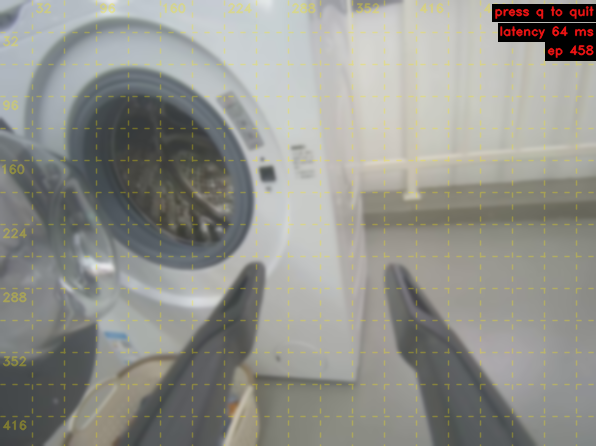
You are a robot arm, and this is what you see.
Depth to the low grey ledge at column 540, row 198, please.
105.4 cm
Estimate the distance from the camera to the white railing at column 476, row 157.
108.3 cm
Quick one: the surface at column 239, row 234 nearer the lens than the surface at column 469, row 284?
yep
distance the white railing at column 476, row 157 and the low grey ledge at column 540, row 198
27.4 cm
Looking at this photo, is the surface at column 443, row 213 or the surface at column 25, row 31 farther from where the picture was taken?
the surface at column 443, row 213
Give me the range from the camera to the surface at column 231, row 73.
39.2 cm
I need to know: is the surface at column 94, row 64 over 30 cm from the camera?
yep
